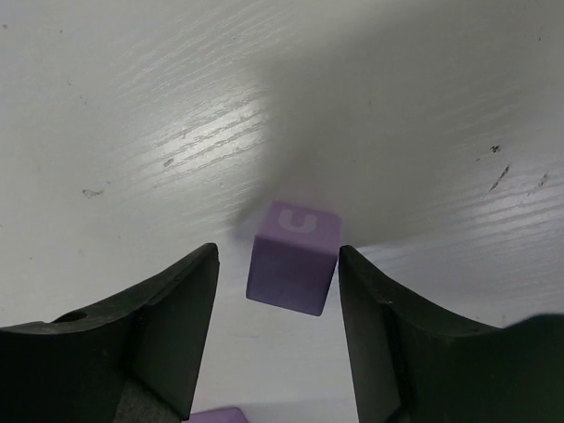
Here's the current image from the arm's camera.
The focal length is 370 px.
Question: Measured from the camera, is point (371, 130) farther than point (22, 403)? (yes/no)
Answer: Yes

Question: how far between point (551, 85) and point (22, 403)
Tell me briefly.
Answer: Around 15.5 centimeters.

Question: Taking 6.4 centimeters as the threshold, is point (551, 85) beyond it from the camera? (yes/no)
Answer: Yes

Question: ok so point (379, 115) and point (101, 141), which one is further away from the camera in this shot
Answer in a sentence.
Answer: Point (101, 141) is the farther one.

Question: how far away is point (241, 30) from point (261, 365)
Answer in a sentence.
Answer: They're about 16.0 centimeters apart.

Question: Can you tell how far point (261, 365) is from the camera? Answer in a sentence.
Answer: Its depth is about 19.4 centimeters.

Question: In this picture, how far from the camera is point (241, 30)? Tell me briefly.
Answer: About 12.6 centimeters.

